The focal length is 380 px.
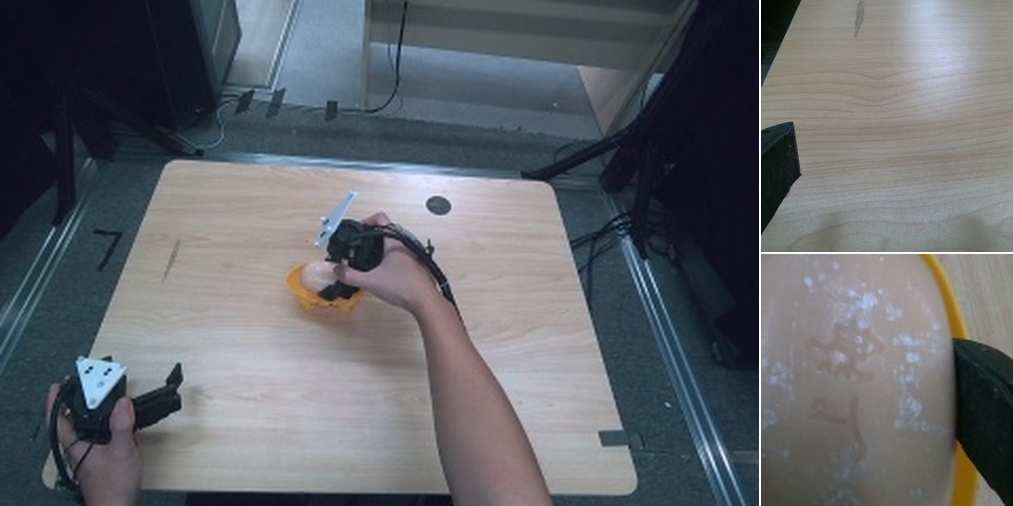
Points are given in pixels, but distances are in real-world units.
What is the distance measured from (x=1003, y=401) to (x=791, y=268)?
0.158ft

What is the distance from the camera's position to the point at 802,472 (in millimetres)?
66

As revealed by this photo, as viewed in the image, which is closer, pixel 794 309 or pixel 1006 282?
pixel 794 309

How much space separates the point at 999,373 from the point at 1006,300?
113 millimetres

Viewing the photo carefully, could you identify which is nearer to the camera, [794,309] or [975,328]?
[794,309]

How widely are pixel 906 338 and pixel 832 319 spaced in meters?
0.01

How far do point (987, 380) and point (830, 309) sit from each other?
35 millimetres

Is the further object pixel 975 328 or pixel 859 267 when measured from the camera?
pixel 975 328

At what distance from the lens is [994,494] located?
0.561 ft

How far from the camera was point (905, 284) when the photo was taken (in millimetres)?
79

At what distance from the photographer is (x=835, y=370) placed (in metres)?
0.07

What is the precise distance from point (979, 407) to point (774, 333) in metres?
0.04

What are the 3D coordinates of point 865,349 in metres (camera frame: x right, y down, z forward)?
(-0.004, -0.006, 0.070)

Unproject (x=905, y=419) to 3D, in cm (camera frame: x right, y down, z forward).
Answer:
(0.3, 0.7, 7.2)

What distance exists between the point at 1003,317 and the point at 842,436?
136mm

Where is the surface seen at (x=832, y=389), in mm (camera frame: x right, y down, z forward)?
(-10, 2, 68)

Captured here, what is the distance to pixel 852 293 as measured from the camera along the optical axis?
73 millimetres

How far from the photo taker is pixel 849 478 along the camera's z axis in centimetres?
6.7

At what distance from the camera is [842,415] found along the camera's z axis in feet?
0.22

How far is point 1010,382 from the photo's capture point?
0.259 ft

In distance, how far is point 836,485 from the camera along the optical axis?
0.218ft
